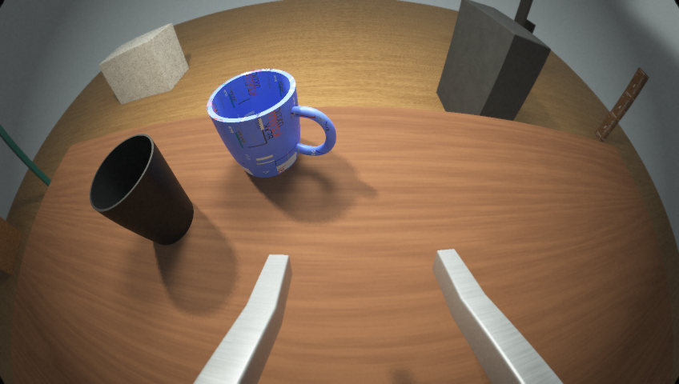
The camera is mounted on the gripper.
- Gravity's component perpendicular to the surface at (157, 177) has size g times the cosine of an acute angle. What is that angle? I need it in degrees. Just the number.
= 86
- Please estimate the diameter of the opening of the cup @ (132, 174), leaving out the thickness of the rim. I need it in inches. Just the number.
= 3
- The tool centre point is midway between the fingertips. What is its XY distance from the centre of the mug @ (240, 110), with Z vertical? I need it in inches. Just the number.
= 7
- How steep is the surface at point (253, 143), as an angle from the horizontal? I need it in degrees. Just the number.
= 88
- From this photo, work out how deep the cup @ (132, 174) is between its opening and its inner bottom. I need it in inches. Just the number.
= 4
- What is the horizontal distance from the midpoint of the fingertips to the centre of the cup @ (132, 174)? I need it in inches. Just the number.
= 8
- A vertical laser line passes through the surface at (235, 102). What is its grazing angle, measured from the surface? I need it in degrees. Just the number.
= 2
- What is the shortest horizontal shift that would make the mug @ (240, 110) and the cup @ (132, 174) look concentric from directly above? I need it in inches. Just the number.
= 6
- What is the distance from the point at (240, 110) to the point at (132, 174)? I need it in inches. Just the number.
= 6
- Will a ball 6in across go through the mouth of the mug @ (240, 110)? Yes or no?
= No.
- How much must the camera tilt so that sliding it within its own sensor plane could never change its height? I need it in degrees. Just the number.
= 32
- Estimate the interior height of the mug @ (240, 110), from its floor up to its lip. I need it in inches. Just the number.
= 3
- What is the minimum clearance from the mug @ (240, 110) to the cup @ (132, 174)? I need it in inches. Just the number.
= 2
